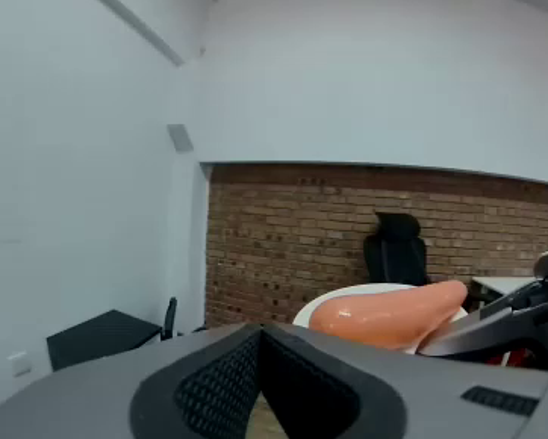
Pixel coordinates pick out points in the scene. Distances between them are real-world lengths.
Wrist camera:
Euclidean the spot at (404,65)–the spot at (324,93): 0.6 metres
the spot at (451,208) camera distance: 1.3 metres
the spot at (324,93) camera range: 1.3 metres
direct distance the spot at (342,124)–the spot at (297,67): 0.5 metres
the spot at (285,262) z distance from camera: 1.6 metres
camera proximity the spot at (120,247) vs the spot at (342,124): the spot at (120,247)
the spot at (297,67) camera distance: 1.4 metres
